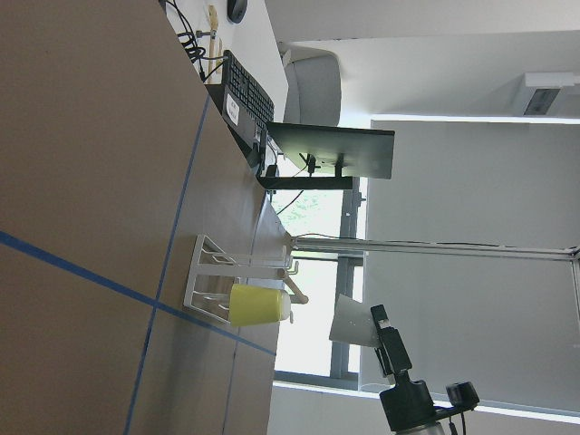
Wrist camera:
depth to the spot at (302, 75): 242.7 cm
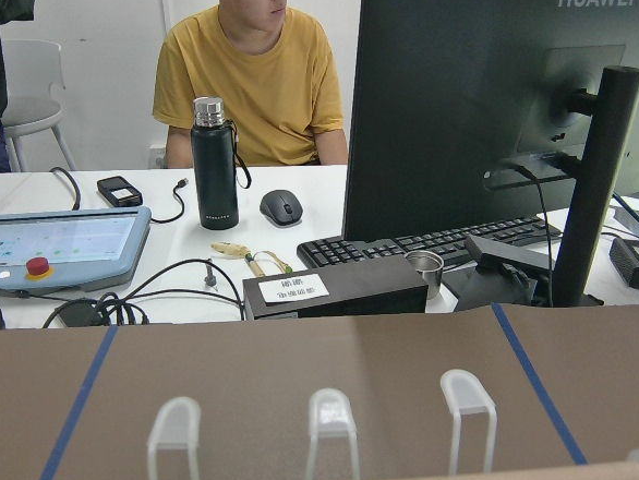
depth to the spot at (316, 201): 101.0 cm
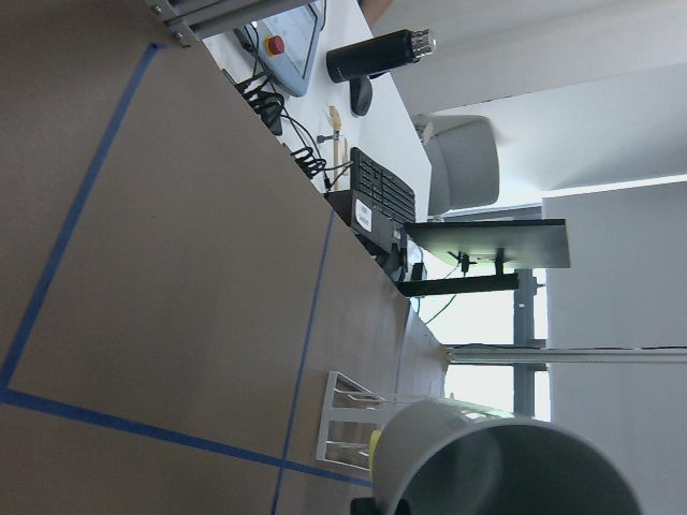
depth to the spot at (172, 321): 49.5 cm
